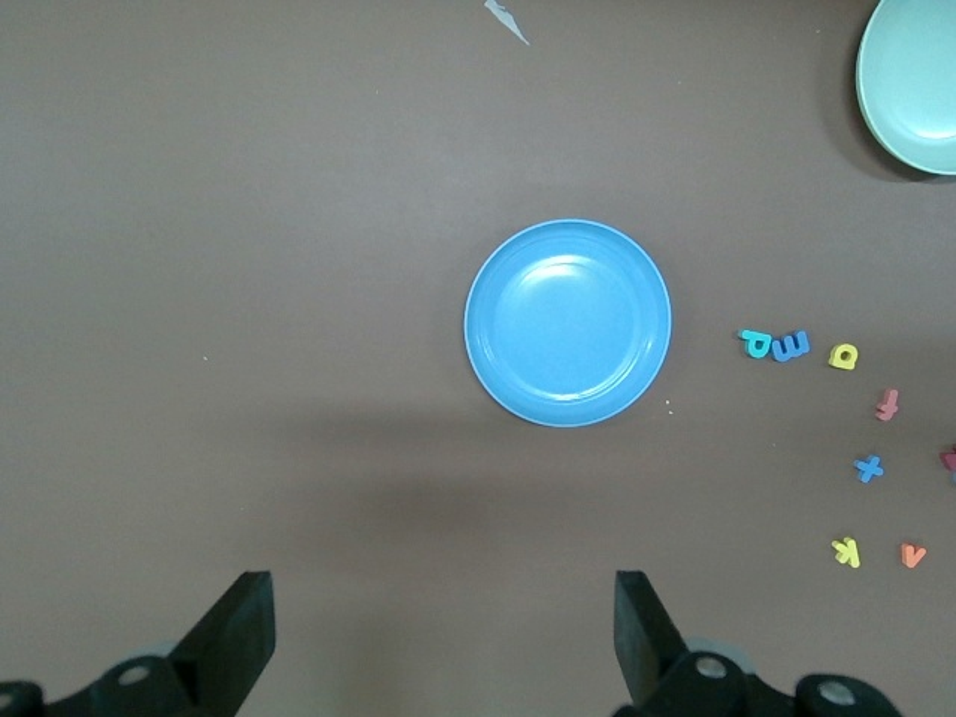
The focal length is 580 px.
**Question:** In the direction the fingers point, how far is the blue plate at pixel (569, 305) ahead of the jaws? Use m. Number only.
**Answer:** 0.406

**Question:** If the gripper were to line up with the blue plate at pixel (569, 305), would it shift left or right?
**Answer:** right

**Question:** vertical gripper-frame offset to the blue plate at pixel (569, 305)? Use m. Number only. Use signs: + is down.
**Answer:** -0.085

